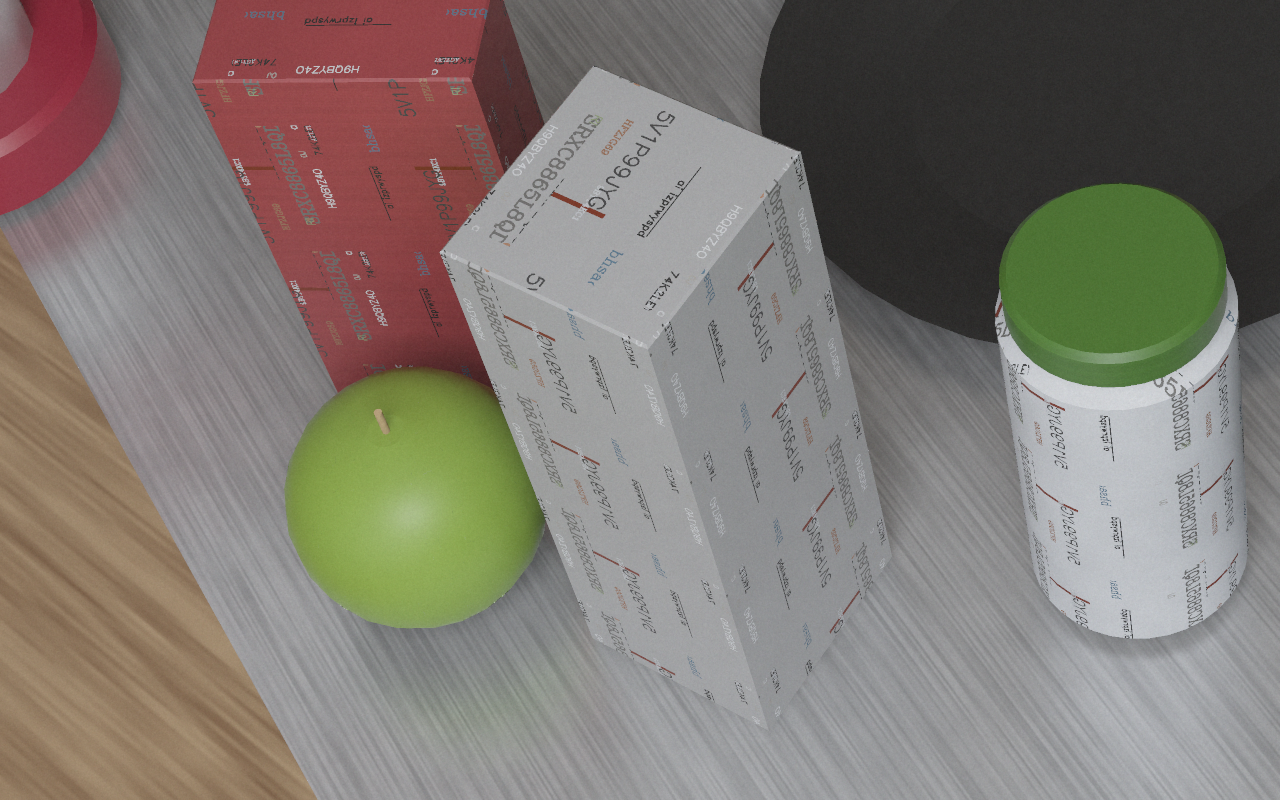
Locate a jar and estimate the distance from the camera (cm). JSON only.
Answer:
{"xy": [1126, 407], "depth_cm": 81.6}

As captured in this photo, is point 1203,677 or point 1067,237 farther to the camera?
point 1203,677

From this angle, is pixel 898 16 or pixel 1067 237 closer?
pixel 1067 237

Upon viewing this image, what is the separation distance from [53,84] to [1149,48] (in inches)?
15.26

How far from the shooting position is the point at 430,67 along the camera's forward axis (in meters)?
0.87

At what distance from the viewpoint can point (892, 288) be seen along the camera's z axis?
995 mm

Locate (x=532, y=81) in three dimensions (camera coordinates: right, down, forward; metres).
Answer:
(-0.039, -0.115, 1.096)

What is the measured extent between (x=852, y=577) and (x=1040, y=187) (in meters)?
0.17

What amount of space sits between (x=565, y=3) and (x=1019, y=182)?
193mm

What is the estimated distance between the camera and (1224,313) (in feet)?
2.69

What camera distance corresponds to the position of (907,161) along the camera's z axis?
3.400ft

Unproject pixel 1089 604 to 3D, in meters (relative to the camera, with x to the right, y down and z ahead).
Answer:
(0.134, 0.061, 0.908)

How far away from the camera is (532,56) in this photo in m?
1.10

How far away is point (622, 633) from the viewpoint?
939 mm

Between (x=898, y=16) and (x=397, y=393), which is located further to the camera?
(x=898, y=16)

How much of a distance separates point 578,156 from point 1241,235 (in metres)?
0.28

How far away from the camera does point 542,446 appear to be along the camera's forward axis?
858 millimetres

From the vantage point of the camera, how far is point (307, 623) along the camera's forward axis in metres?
0.98
